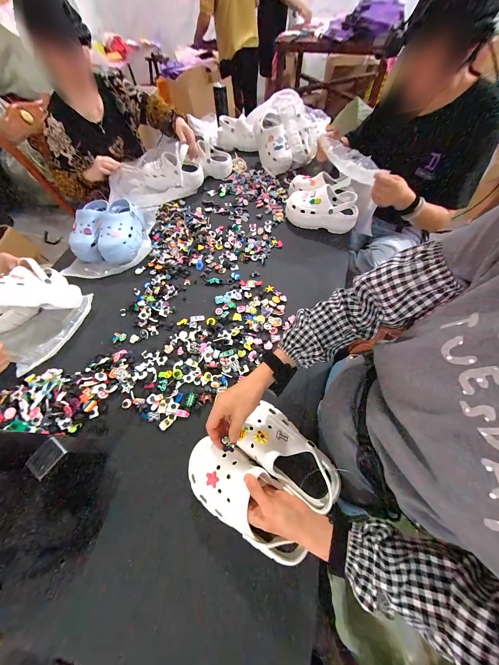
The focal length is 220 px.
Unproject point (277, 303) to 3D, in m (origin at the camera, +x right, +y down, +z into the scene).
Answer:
(0.083, -0.085, 0.654)

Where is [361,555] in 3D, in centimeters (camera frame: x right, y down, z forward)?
(14.4, 28.9, 28.5)

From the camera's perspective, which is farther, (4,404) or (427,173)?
(427,173)

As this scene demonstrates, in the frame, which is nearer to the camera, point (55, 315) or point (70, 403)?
point (70, 403)

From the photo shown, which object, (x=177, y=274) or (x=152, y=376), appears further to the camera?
(x=177, y=274)

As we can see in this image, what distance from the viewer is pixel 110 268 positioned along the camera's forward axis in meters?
0.715

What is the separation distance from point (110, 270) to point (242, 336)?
49.4cm

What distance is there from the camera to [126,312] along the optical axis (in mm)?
656

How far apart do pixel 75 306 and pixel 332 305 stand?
69.2cm

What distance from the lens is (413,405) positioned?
9.86 inches

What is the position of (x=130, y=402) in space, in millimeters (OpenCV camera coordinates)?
(-288, 169, 534)

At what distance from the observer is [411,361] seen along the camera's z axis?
254 mm

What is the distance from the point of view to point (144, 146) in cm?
106.0

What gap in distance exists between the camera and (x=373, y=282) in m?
0.284

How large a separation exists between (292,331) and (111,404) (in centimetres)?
47.0

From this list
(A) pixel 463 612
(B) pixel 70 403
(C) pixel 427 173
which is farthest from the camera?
(C) pixel 427 173

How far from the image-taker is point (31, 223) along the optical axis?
192.2cm

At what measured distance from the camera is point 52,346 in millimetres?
580

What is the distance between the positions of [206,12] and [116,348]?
2.542 meters

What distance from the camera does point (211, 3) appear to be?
1455 millimetres

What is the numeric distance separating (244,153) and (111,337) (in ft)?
3.422

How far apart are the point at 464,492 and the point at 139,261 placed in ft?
2.760

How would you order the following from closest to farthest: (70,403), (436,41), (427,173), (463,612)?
1. (463,612)
2. (70,403)
3. (436,41)
4. (427,173)
